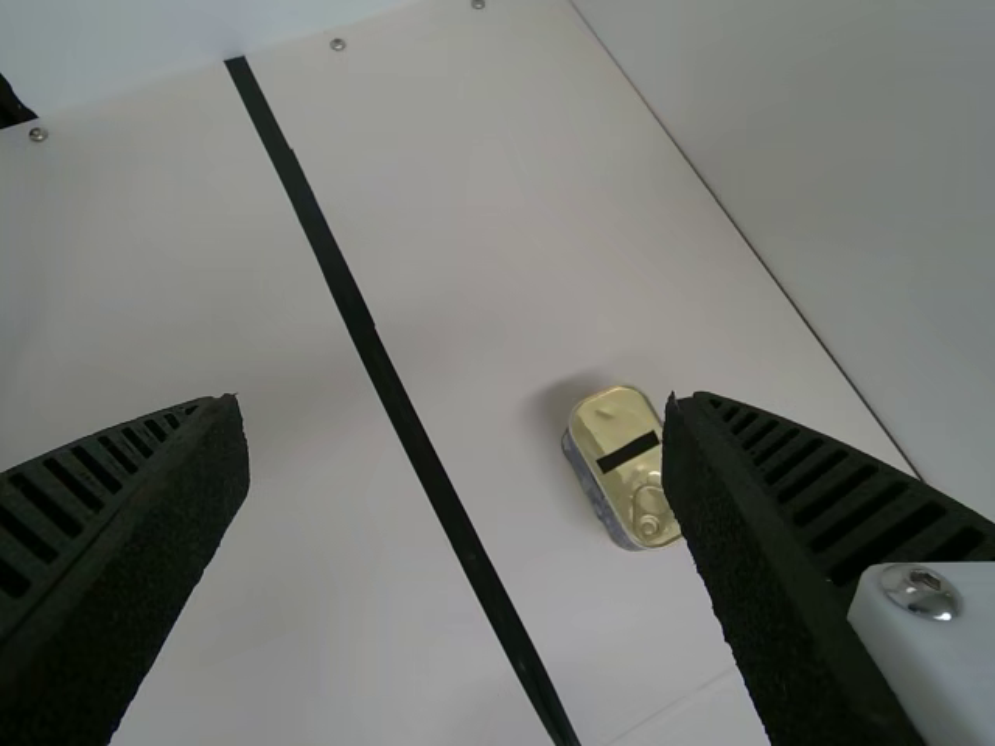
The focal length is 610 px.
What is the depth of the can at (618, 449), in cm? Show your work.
Real span ~ 9.9 cm
Endpoints: (592, 397), (666, 544)
Span in pixels = sqrt((666 - 592)**2 + (544 - 397)**2) = 165 px
Distance from the camera = focal length * real span / span in pixels = 610 * 9.9 / 165 = 36.6 cm
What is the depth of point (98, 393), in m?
0.417
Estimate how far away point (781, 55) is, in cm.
39.8
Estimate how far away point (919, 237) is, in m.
0.364
